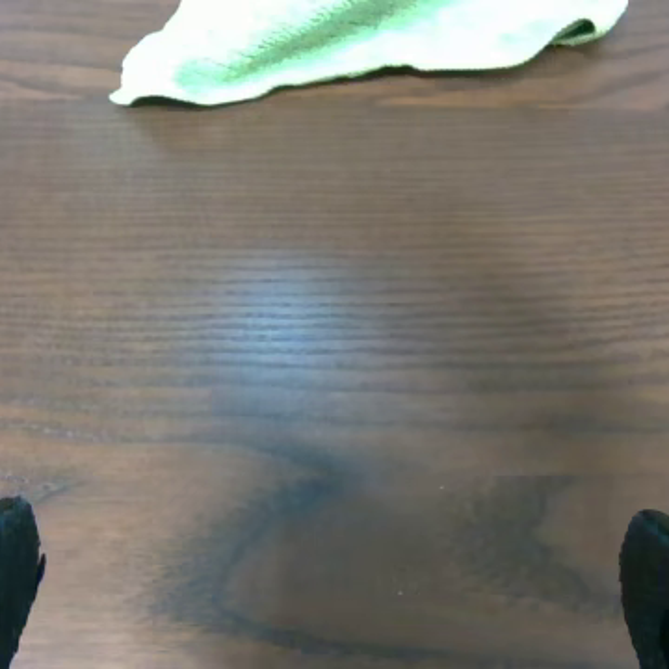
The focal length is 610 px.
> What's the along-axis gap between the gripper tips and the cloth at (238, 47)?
23.0 centimeters.
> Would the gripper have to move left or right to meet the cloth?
Left.
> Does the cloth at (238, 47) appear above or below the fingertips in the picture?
Above.
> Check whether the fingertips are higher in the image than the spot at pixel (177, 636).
Yes.
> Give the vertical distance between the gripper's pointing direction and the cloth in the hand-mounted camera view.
Up: 7.6 centimeters.
